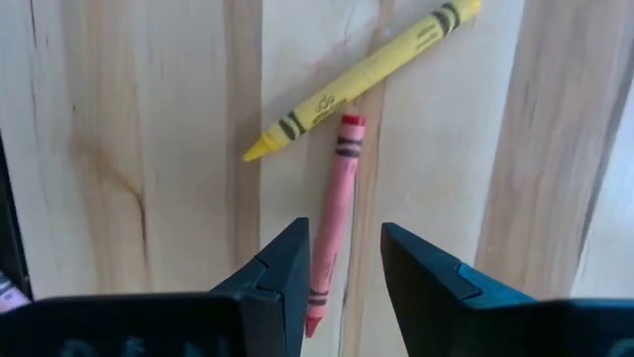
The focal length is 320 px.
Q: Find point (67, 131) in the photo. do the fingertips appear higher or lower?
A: lower
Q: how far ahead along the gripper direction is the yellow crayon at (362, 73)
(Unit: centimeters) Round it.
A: 2
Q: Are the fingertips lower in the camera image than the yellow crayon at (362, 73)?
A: yes
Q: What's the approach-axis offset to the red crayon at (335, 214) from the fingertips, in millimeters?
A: 14
